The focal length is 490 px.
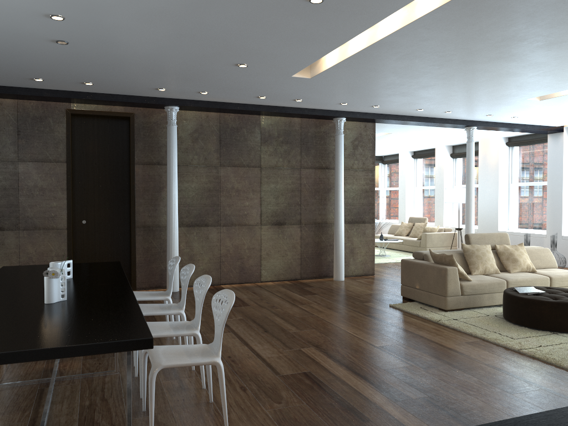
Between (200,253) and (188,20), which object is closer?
(188,20)

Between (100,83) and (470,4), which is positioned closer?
(470,4)

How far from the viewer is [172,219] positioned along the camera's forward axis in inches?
303

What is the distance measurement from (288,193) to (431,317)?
11.8 feet

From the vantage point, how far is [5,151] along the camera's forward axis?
23.3 feet

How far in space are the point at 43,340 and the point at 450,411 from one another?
8.58ft

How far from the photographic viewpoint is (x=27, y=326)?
2791 mm

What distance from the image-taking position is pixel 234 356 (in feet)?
14.9

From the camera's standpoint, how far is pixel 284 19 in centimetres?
423

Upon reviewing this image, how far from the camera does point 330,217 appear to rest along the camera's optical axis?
903 centimetres

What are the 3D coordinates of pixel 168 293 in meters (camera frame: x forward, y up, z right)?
(5.29, -0.86, -1.24)

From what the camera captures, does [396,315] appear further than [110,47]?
Yes

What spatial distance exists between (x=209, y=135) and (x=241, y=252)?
2.03 metres

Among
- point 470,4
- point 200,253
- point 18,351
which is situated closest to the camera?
point 18,351

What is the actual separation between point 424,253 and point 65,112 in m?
5.69

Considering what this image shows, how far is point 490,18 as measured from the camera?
4.20 m

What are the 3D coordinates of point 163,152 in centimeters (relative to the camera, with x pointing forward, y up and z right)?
(791, 98, -194)

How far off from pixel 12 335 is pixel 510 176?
12.1m

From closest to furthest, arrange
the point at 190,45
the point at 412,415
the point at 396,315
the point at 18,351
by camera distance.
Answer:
the point at 18,351 → the point at 412,415 → the point at 190,45 → the point at 396,315

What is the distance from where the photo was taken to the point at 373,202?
9.35 meters

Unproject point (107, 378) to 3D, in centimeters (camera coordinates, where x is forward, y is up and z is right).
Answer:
(399, -134, -143)

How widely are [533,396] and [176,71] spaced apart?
497 cm

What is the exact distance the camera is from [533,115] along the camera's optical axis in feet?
29.7
